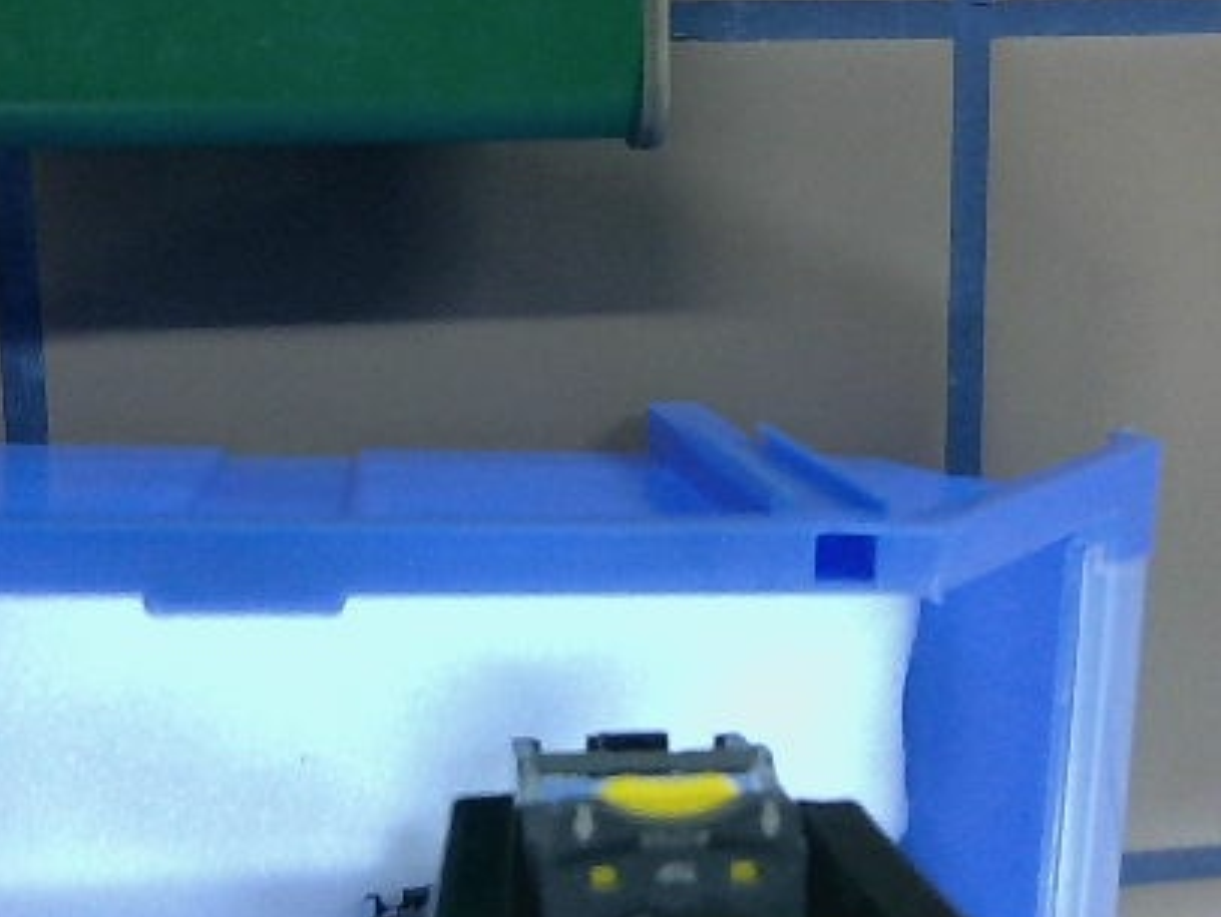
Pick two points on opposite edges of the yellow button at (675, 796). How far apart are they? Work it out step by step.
Real size ≈ 1.5 cm
Edge pixels: (603, 799), (738, 795)
Apparent size = √((738 − 603)² + (799 − 795)²) = 135 px
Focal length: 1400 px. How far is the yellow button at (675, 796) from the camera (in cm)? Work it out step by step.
Depth = focal length × real size / apparent size = 1400 × 1.5 / 135 = 15.6 cm
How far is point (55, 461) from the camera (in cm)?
32.8
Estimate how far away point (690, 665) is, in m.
0.340
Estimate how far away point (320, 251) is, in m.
0.341
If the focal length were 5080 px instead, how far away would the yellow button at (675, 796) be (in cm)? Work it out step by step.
Depth = focal length × real size / apparent size = 5080 × 1.5 / 135 = 56.4 cm
